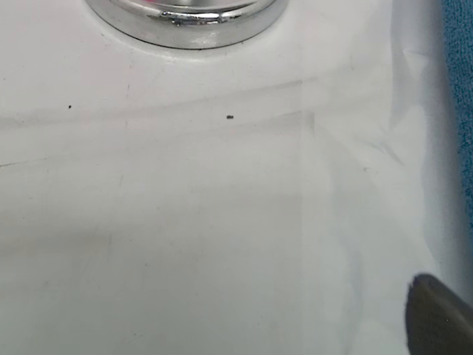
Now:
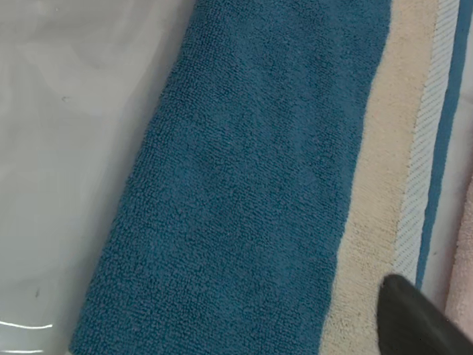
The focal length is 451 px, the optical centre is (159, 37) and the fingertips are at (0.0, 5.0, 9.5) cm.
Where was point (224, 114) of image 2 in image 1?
out of view
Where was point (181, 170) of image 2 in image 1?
out of view
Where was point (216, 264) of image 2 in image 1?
out of view
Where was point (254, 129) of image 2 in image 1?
out of view
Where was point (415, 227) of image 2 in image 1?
out of view
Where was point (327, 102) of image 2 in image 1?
out of view
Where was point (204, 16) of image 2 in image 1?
[469, 68]
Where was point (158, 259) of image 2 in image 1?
out of view
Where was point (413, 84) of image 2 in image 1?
out of view
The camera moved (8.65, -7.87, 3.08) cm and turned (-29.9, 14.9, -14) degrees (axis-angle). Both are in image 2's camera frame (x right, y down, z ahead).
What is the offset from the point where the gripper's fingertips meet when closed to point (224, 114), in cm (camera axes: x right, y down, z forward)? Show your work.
Match in image 1: out of view, so can't triangulate
Depth ≈ 23.3 cm
Right of the camera ≈ 3.3 cm
Down from the camera ≈ 3.7 cm
From the fingertips = (right, down, depth) − fingertips = (3.3, 3.7, 23.3) − (0.0, 5.0, 9.5) = (3.3, -1.3, 13.8) cm
Between the fingers? no
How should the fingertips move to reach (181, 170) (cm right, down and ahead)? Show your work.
Match in image 1: out of view, so can't triangulate
Depth ≈ 22.0 cm
Right of the camera ≈ 1.1 cm
Down from the camera ≈ 6.1 cm
From the fingertips = (right, down, depth) − fingertips = (1.1, 6.1, 22.0) − (0.0, 5.0, 9.5) = (1.1, 1.1, 12.5) cm
Between the fingers? no
